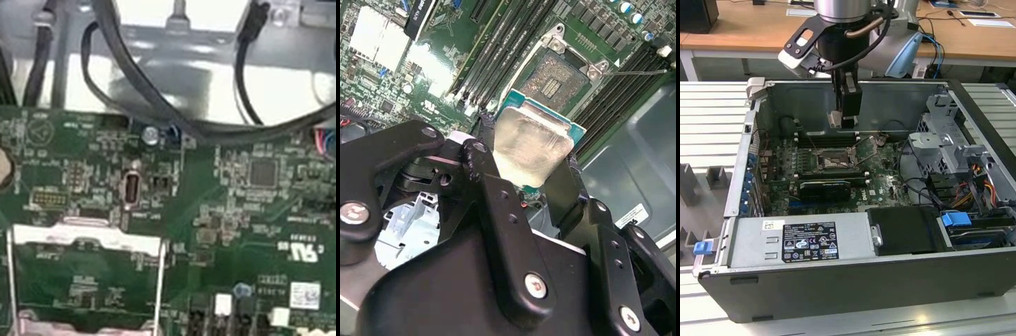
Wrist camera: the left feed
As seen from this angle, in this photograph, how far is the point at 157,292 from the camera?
0.977ft

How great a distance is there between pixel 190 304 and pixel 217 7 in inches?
4.73

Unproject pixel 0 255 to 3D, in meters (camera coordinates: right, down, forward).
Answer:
(-0.075, 0.039, 0.302)

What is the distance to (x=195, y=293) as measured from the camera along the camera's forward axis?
11.06 inches

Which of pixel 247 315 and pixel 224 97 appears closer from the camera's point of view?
pixel 247 315

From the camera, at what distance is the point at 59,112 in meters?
0.315

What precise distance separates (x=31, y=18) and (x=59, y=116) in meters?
0.058

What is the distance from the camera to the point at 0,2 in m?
0.342

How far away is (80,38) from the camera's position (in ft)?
1.101

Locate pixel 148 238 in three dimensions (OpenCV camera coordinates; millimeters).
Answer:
(-9, 32, 305)

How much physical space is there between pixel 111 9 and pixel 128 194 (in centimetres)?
8.1

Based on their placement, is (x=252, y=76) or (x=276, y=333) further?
(x=252, y=76)

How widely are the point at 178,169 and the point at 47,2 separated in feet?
0.339

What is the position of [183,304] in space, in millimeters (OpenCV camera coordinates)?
(7, 60, 300)

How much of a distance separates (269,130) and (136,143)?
5.9 cm

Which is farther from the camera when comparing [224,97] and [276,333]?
[224,97]

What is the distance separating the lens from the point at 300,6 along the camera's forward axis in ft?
1.110

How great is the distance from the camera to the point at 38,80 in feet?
1.081

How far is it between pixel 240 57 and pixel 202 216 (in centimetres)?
7.6

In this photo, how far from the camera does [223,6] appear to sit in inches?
9.41

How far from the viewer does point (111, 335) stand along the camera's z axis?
28.7 centimetres
